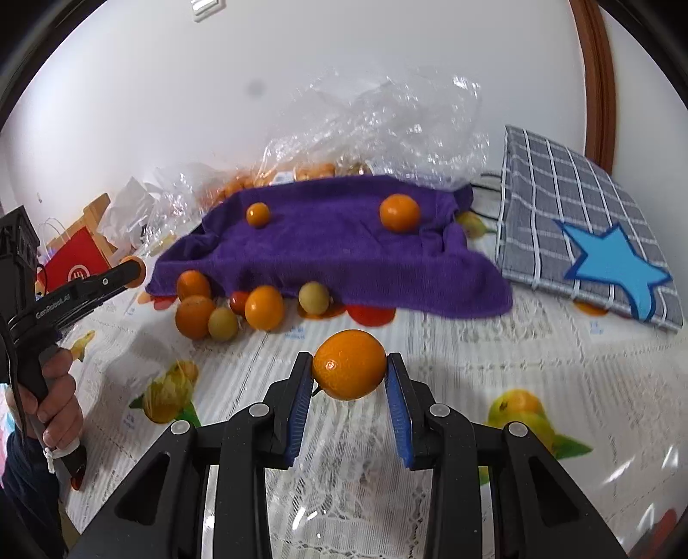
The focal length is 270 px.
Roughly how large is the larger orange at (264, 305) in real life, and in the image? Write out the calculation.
Physical size ~ 3.6 cm
Edges: (264, 285), (264, 330)
Size in the image = 330 - 285 = 45 px
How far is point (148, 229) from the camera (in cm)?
38.0
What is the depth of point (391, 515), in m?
0.094
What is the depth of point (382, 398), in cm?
14.9
